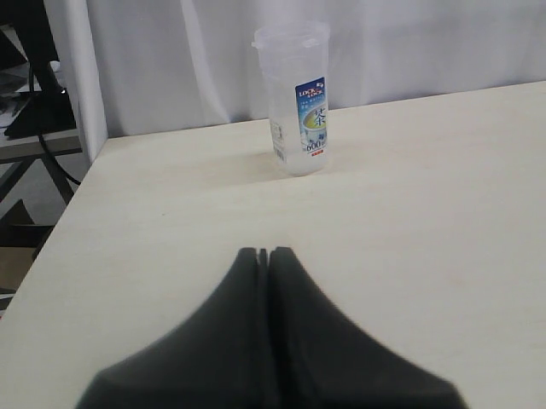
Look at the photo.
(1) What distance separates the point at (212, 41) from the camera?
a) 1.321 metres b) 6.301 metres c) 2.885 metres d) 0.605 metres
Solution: d
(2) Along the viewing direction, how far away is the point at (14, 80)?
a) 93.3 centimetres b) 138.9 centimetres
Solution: a
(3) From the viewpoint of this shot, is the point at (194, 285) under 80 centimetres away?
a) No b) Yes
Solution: b
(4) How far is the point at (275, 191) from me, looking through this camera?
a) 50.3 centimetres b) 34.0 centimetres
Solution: a
